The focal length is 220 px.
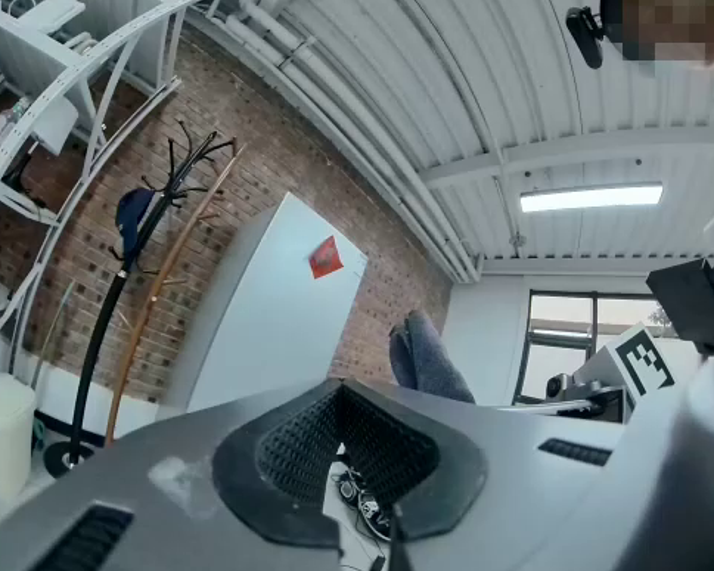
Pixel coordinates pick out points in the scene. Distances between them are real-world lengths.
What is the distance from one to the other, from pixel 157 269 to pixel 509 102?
2.438 metres

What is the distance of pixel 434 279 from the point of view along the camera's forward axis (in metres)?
2.991

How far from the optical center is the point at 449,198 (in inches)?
90.71

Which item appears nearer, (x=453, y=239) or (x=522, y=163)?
(x=522, y=163)

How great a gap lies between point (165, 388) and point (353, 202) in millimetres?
1845

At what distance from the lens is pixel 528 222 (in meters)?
2.145

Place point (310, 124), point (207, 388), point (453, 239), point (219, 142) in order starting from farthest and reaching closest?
point (453, 239), point (310, 124), point (219, 142), point (207, 388)

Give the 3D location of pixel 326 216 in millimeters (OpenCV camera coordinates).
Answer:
(-227, -530, 1642)

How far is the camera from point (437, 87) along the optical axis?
1.242 meters

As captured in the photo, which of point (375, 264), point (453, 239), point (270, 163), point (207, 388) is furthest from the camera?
point (453, 239)

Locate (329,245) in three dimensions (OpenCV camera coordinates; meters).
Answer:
(-0.110, -0.163, 0.896)

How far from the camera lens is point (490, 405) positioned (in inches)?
97.73

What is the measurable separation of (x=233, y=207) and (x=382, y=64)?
145.3 cm

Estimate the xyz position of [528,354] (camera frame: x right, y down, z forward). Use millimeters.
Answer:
(2361, 972, 2649)

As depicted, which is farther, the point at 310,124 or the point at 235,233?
the point at 310,124

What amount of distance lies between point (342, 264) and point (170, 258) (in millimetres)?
688

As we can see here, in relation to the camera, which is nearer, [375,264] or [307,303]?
[307,303]

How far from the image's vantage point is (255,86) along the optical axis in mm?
1115

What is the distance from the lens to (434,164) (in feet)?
6.451

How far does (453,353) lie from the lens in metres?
3.044

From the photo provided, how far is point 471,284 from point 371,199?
224.2 cm

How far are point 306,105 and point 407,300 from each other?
7.040ft

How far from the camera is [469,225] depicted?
8.557ft
